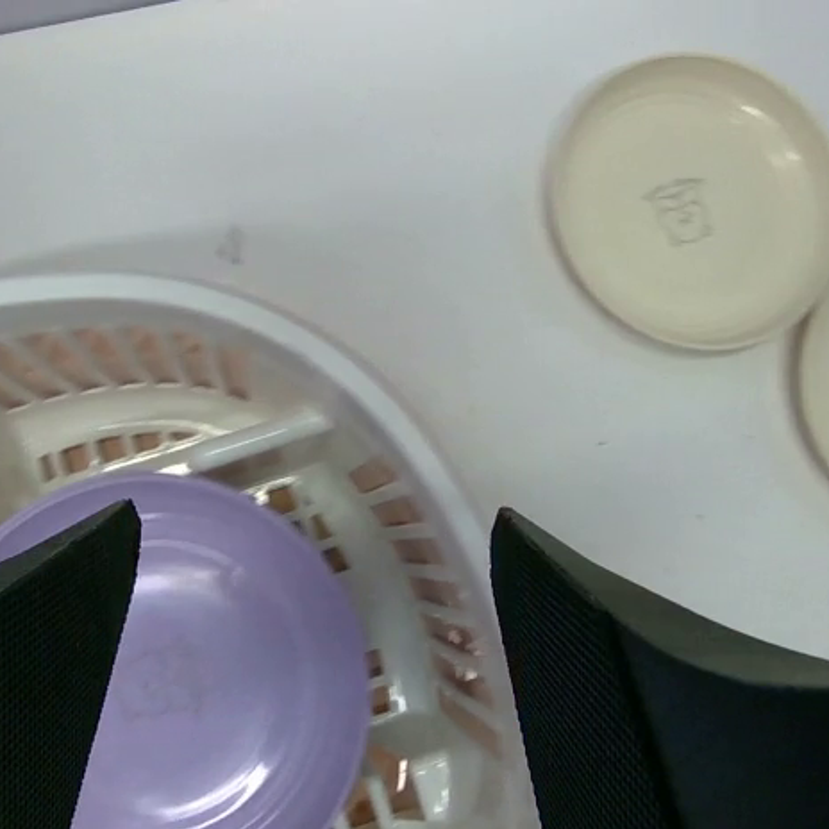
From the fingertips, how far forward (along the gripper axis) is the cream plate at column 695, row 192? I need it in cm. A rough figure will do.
Roughly 34 cm.
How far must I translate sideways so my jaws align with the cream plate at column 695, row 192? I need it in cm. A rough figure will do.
Right by 24 cm.
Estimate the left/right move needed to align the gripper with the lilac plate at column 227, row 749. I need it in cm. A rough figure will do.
Left by 5 cm.
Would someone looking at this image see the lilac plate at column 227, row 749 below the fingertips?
Yes.
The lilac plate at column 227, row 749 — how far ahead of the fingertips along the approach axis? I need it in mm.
Roughly 16 mm.
